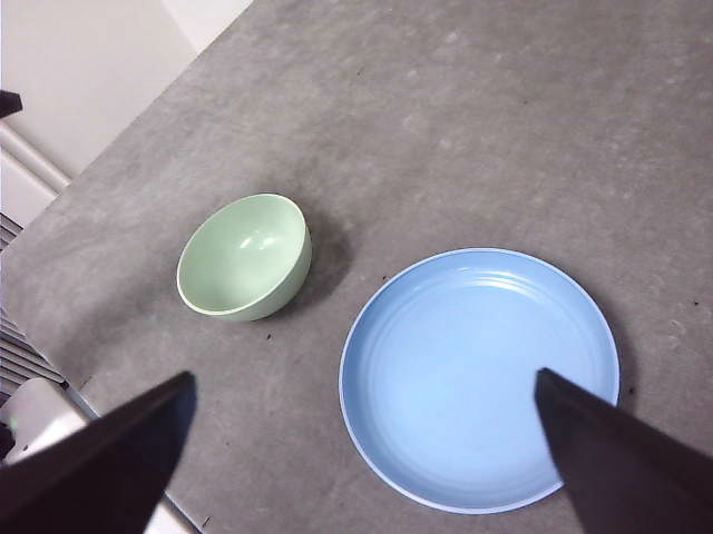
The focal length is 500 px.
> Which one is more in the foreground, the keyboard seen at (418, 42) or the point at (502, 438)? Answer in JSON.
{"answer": null}
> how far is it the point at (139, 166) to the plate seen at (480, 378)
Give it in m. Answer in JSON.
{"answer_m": 0.573}
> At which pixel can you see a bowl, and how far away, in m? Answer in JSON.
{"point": [246, 255], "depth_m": 0.543}
